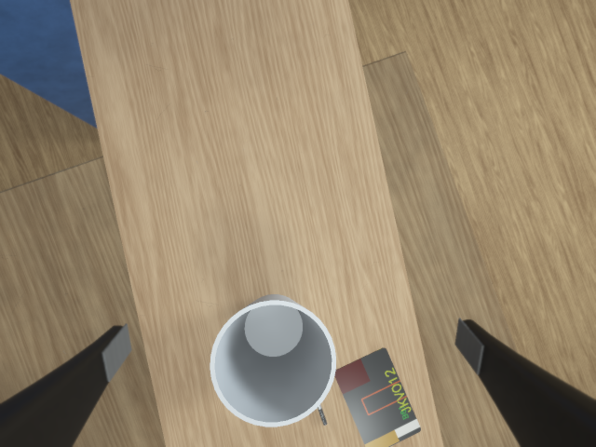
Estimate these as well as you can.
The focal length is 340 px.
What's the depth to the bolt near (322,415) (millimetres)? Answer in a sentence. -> In camera coordinates, the bolt near (322,415) has a depth of 306 millimetres.
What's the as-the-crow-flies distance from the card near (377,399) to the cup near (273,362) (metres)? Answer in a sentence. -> Between the card near (377,399) and the cup near (273,362), the distance is 0.106 metres.
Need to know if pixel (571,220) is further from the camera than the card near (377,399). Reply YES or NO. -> YES
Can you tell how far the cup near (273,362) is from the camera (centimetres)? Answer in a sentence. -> The z-distance from the camera to the cup near (273,362) is 29.4 centimetres.
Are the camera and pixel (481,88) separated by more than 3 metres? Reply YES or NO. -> NO
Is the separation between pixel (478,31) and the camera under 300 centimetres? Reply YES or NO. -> YES
